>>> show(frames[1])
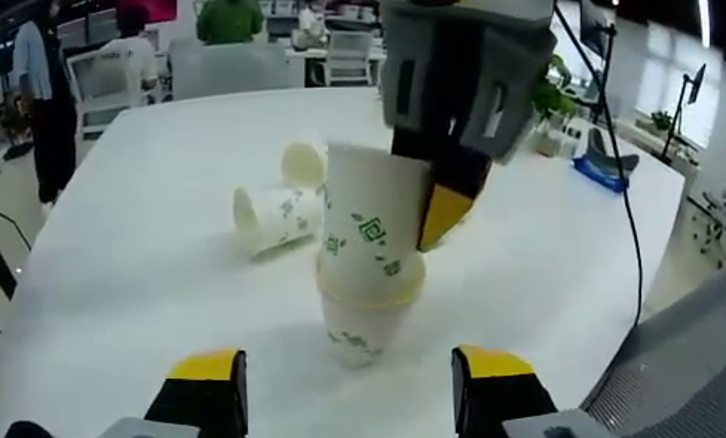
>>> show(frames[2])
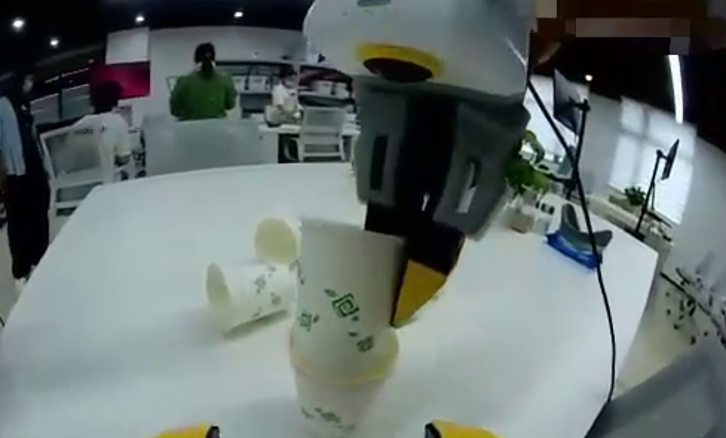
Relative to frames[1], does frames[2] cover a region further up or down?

up

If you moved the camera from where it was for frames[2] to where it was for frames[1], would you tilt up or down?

down

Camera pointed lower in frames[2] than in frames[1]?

no

